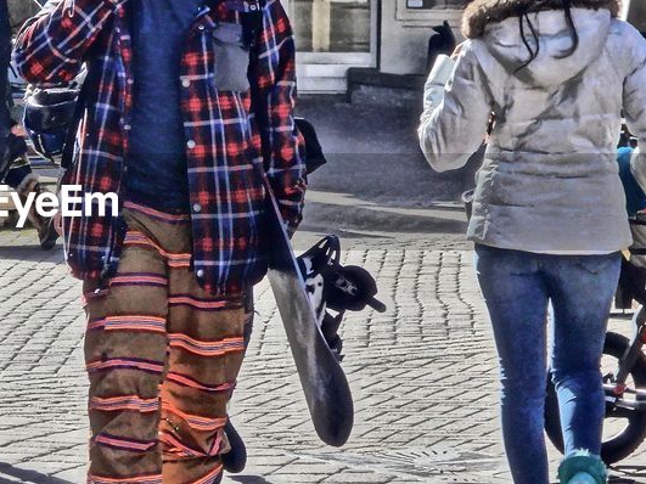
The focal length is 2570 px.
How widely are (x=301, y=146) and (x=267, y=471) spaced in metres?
1.48

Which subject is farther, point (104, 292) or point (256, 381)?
point (256, 381)

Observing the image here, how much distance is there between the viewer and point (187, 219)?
670 centimetres

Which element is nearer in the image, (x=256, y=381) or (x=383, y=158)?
(x=256, y=381)

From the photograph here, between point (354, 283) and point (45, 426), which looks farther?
point (45, 426)

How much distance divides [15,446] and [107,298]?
195cm

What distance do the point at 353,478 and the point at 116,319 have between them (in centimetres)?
155

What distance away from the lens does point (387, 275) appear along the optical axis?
500 inches

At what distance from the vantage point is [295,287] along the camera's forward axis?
6.76 meters

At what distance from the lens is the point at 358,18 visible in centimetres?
2413

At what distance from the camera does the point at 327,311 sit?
757 cm

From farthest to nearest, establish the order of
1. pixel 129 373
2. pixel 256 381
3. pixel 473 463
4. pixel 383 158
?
pixel 383 158 → pixel 256 381 → pixel 473 463 → pixel 129 373

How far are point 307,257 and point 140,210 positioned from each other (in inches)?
33.9

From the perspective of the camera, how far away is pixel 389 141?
20.0 metres

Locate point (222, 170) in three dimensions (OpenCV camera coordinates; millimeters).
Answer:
(-259, -182, 6595)

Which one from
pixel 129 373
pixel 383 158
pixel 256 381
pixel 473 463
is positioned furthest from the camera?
pixel 383 158

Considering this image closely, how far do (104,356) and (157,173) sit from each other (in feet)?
1.63

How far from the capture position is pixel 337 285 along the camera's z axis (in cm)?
743

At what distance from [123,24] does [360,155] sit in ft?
40.6

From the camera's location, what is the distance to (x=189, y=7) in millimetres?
6685

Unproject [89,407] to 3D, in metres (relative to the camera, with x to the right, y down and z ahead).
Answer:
(-0.59, 0.42, 6.54)

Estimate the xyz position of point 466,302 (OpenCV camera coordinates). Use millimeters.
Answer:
(654, 274, 11798)

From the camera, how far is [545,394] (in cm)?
724
